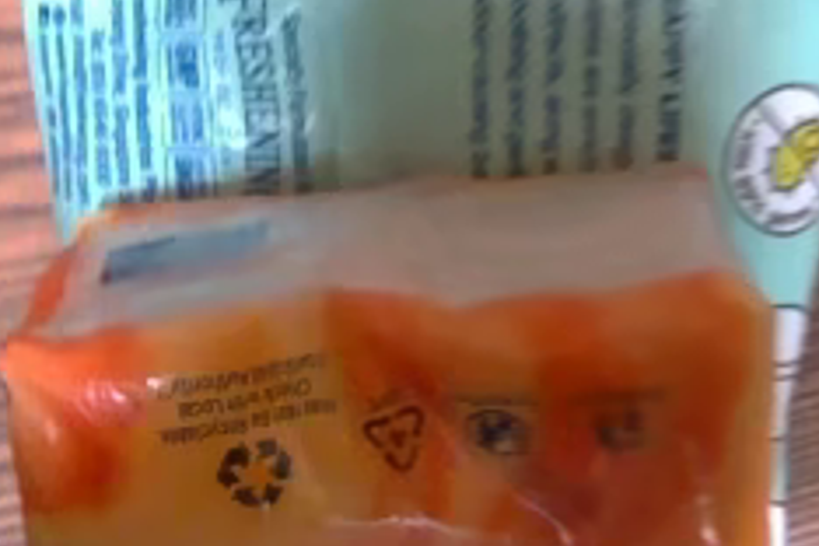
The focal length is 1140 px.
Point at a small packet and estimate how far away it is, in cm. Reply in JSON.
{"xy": [393, 400], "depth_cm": 7.7}
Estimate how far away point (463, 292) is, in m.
0.08
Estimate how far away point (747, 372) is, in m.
0.08
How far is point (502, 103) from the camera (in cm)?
9.3
